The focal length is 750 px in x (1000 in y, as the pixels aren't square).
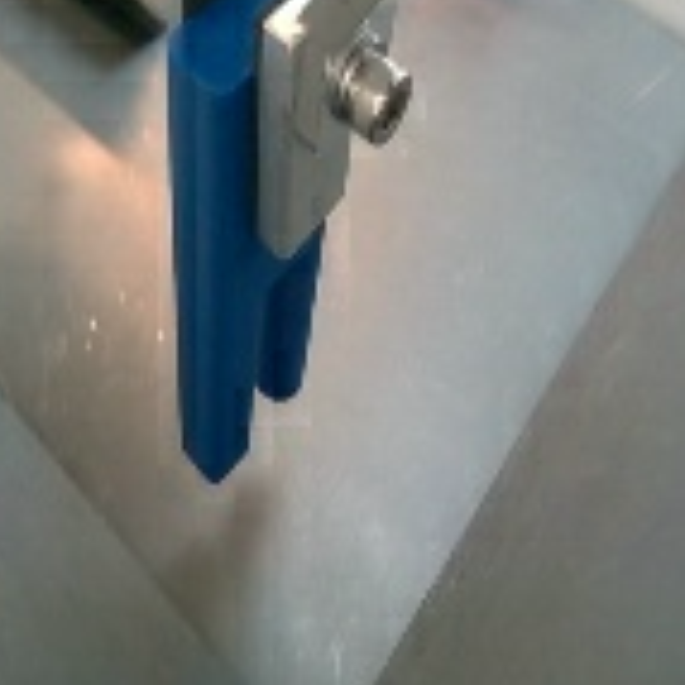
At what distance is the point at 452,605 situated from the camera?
211 mm

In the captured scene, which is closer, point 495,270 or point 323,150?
point 323,150

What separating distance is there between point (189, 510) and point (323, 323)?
0.07m

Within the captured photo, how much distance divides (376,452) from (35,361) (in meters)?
0.12

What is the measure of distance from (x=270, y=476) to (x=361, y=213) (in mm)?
97

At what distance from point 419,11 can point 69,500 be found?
0.25 m

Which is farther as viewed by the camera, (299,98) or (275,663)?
(275,663)

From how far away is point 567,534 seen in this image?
207 mm

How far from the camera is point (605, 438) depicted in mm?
226

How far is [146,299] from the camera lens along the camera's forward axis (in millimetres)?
265

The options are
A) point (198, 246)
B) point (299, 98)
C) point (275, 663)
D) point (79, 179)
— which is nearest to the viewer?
point (299, 98)

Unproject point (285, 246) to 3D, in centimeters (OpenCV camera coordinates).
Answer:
(-1.1, -1.4, 14.2)

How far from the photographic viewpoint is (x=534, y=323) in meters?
0.28

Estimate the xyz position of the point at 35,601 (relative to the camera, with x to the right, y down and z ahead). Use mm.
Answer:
(-73, 47, 171)

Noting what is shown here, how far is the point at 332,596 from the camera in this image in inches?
8.86

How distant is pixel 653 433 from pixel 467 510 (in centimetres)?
5.7

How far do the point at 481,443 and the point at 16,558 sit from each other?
0.15 meters

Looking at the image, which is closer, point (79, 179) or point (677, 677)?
point (677, 677)

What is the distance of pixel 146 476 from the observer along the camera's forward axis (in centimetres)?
23.3

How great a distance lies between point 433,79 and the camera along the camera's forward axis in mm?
343

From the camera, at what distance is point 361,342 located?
270mm

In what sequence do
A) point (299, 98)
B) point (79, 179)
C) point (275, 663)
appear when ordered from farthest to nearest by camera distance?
point (79, 179), point (275, 663), point (299, 98)

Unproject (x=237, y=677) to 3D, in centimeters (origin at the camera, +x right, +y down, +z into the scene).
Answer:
(-3.0, 7.1, 20.9)
